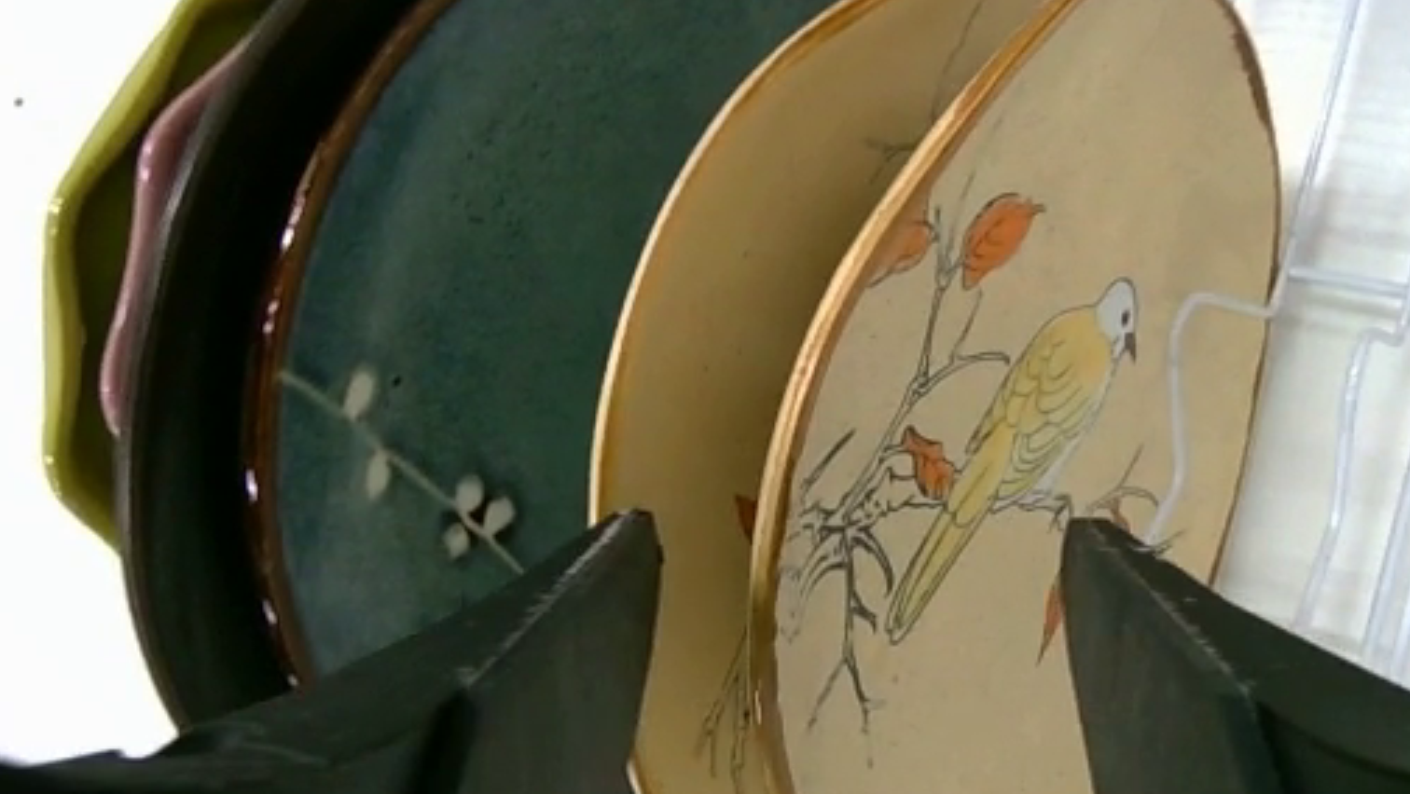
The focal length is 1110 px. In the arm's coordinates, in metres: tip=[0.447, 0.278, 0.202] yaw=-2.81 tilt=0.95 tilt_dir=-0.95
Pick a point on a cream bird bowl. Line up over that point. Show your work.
Cream bird bowl: pixel (1030, 473)
Going straight down, the gripper lands at: (932, 518)
Gap right in the image ≈ 0.008 m
Gap up in the image ≈ 0.006 m
Image right, in the arm's axes = (cos(yaw), sin(yaw)) = (cos(-2.81), sin(-2.81)) = (-0.946, -0.326)
Image up, in the arm's axes = (-sin(yaw), cos(yaw)) = (0.326, -0.946)
Move = gap right × image right + gap up × image up = 0.008 × (-0.946, -0.326) + 0.006 × (0.326, -0.946) = (-0.006, -0.008) m
Target = tip + move = (0.447, 0.278) + (-0.006, -0.008) = (0.441, 0.270) m
Distance to move = √((-0.006)² + (-0.008)²) = 0.010 m
Lined up already (within 0.02 m)? 0.010 < 0.02, so yes
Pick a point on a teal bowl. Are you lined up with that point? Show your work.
Teal bowl: pixel (504, 275)
Going straight down, the gripper lands at: (932, 518)
Gap right in the image ≈ -0.075 m
Gap up in the image ≈ 0.042 m
Image right, in the arm's axes = (cos(yaw), sin(yaw)) = (cos(-2.81), sin(-2.81)) = (-0.946, -0.326)
Image up, in the arm's axes = (-sin(yaw), cos(yaw)) = (0.326, -0.946)
Move = gap right × image right + gap up × image up = -0.075 × (-0.946, -0.326) + 0.042 × (0.326, -0.946) = (0.085, -0.015) m
Target = tip + move = (0.447, 0.278) + (0.085, -0.015) = (0.532, 0.263) m
Distance to move = √(0.085² + (-0.015)²) = 0.086 m
Lined up (within 0.02 m)? 0.086 ≥ 0.02, so no
